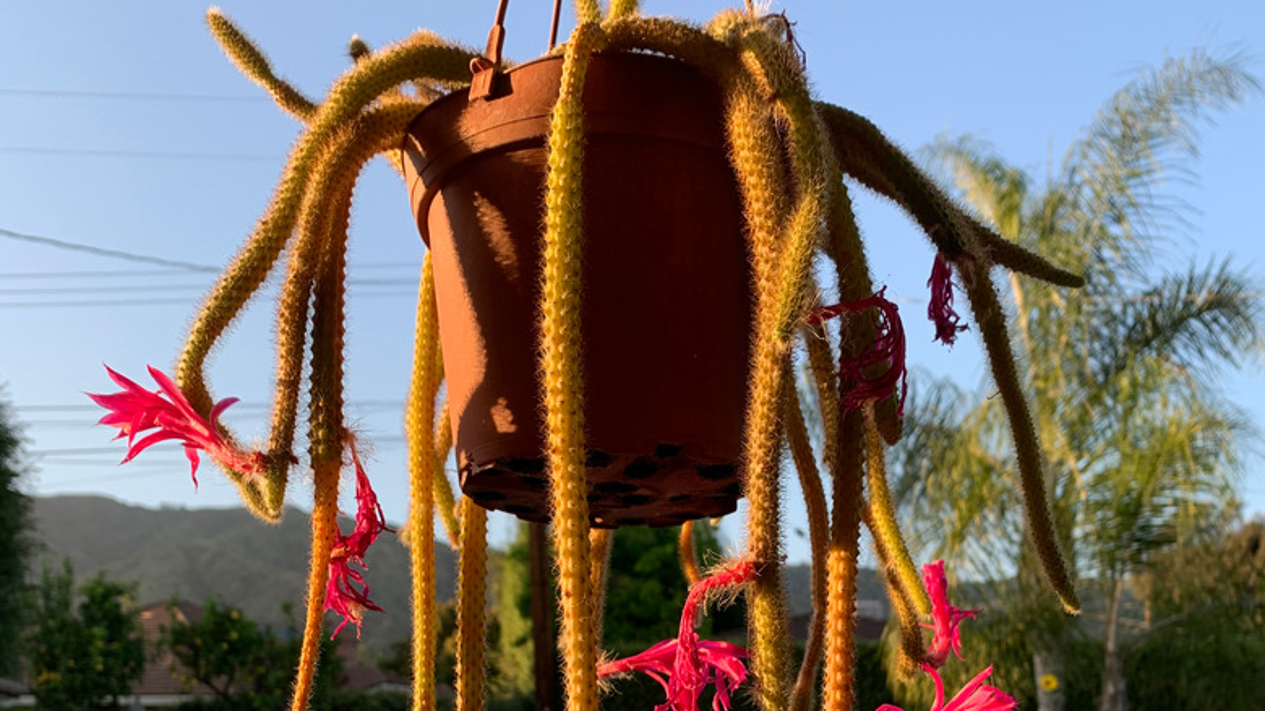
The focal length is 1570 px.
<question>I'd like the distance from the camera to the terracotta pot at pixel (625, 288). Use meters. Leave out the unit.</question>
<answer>0.603</answer>
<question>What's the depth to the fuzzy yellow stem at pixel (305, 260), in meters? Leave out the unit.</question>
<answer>0.588</answer>
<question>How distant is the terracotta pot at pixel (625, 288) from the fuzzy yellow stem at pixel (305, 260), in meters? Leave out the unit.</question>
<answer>0.121</answer>
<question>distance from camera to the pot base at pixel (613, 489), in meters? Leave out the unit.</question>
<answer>0.643</answer>
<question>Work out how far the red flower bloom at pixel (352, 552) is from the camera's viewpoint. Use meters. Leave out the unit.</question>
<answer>0.601</answer>
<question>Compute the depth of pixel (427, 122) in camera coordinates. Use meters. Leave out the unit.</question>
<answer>0.633</answer>
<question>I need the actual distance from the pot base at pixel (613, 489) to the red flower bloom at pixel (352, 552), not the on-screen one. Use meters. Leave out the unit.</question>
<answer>0.110</answer>
